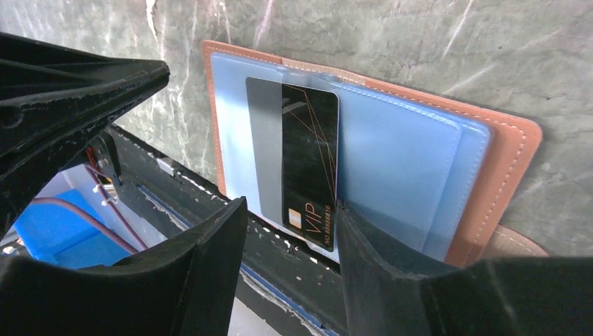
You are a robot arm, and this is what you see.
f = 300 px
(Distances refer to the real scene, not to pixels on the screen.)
point (x=152, y=101) ↔ point (x=262, y=147) distance: 0.14 meters
point (x=500, y=184) ↔ point (x=217, y=318) distance: 0.10 meters
point (x=85, y=173) ↔ point (x=237, y=316) distance: 0.37 meters
point (x=217, y=318) depth estimate: 0.10 meters
point (x=237, y=316) distance from lens: 0.32 meters
